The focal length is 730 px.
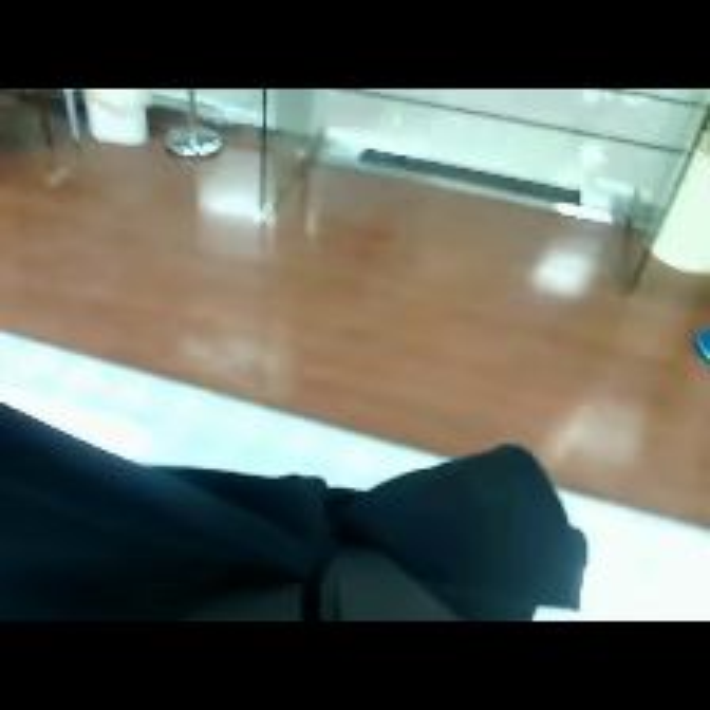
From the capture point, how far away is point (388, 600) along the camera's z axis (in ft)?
0.453
